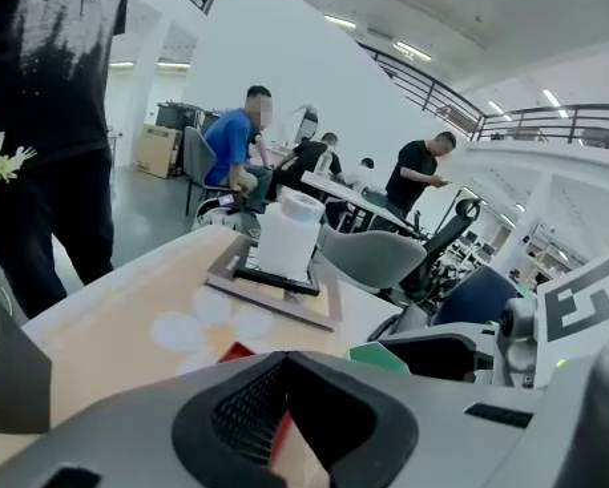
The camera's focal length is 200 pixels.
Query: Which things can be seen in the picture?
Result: People, chairs, tables, a white container, a cardboard box, railings
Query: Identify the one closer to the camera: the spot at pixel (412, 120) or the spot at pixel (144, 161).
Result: the spot at pixel (144, 161)
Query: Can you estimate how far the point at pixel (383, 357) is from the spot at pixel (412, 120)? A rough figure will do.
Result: approximately 3.6 meters
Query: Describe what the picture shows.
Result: A gripper is held over a table with a flower design and a white container on it, while several people sit or stand in the room behind.
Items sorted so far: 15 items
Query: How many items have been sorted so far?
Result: 15 items
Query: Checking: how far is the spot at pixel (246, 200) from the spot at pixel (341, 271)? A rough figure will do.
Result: approximately 1.7 meters
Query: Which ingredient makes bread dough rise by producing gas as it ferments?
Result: Yeast
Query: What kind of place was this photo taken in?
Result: It is a large indoor workspace with white walls, desks and an upper level with railings.
